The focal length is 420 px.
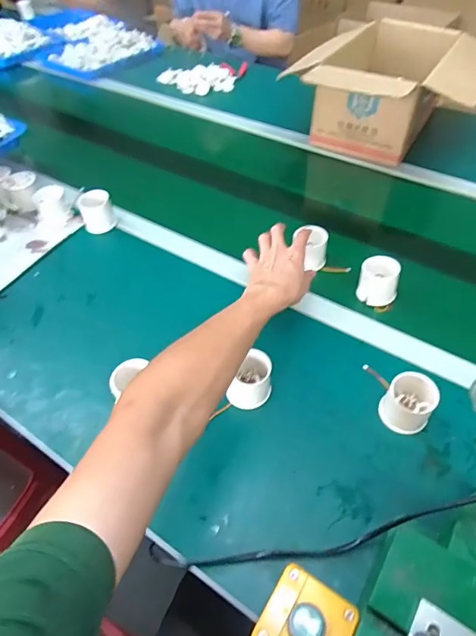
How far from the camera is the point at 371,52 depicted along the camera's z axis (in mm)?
1010

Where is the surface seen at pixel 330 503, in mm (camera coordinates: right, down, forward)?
(98, 197, 451)

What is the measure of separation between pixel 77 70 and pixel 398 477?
1.230 metres

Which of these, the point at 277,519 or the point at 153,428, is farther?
the point at 277,519

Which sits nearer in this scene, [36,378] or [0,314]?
[36,378]

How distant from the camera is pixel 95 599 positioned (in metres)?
0.213

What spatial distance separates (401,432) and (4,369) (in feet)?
1.667

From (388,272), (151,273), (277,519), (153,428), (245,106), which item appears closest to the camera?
(153,428)

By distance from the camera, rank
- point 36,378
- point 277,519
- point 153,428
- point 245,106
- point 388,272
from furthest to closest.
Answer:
point 245,106 > point 388,272 > point 36,378 > point 277,519 > point 153,428

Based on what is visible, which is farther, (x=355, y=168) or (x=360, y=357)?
(x=355, y=168)

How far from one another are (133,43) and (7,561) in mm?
1331

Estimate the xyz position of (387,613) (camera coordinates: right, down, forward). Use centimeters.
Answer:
(12.2, 24.0, 34.5)

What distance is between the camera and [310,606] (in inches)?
13.39

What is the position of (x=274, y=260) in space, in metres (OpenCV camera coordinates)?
(0.048, -0.076, 0.561)

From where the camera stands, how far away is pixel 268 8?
1285 millimetres

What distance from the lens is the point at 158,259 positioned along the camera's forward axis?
0.706 metres

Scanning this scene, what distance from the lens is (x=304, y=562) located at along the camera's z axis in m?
0.424

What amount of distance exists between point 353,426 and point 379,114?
614mm

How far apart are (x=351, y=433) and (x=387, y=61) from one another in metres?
0.956

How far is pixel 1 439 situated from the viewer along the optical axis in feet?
2.877

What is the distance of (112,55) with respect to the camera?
3.817 feet

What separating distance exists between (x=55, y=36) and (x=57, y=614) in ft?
4.895

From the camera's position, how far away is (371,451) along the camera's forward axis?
487 mm
